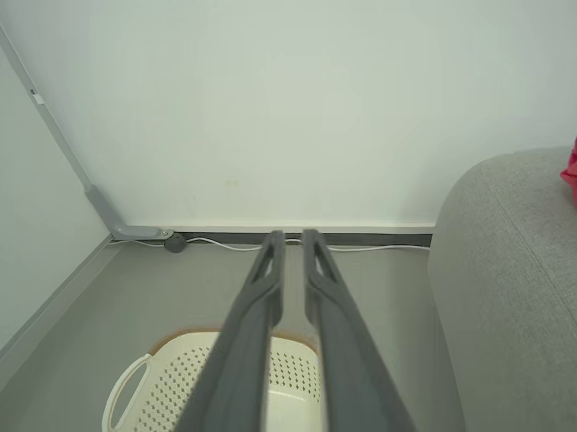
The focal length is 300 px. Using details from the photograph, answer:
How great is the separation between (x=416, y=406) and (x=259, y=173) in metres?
0.497

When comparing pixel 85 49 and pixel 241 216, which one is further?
pixel 241 216

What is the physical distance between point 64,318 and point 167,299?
0.807ft

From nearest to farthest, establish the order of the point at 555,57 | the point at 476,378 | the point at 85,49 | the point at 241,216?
the point at 476,378 → the point at 555,57 → the point at 85,49 → the point at 241,216

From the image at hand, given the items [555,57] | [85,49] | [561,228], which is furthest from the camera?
[85,49]

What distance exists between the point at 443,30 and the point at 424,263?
16.88 inches

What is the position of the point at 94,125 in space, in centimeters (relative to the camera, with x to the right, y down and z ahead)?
(-43.1, -20.3, 64.4)

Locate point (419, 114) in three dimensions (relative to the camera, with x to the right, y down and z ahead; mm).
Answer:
(226, -177, 517)

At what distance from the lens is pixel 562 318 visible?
0.215m

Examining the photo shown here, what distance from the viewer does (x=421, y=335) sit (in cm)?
51.1

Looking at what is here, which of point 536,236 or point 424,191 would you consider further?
point 424,191

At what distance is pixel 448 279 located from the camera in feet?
1.295

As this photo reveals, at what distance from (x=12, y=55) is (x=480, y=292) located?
34.71 inches

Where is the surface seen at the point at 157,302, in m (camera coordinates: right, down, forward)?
(-0.294, 0.194, 0.661)

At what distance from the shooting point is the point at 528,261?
0.262 m

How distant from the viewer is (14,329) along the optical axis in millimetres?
557

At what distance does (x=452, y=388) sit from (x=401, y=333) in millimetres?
107

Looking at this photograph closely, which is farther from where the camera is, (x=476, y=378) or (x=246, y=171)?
(x=246, y=171)

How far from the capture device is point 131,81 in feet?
1.868

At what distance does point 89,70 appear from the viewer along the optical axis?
1.863 feet

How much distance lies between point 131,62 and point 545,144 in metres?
0.757

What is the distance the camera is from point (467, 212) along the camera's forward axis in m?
0.364

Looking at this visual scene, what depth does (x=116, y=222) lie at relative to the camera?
0.786 metres
